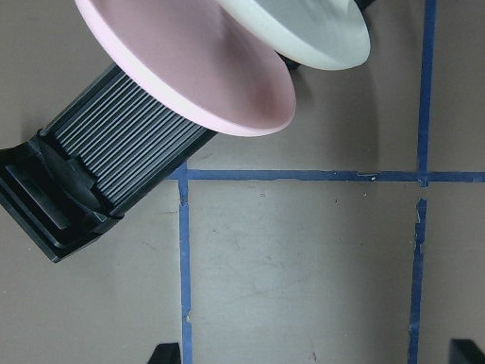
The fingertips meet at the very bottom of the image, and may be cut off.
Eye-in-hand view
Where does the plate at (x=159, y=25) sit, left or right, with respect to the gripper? Left
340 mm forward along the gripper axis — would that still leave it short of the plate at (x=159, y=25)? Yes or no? No
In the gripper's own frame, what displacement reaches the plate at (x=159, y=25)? Left by 100 mm; up by 162 mm; forward by 179 mm
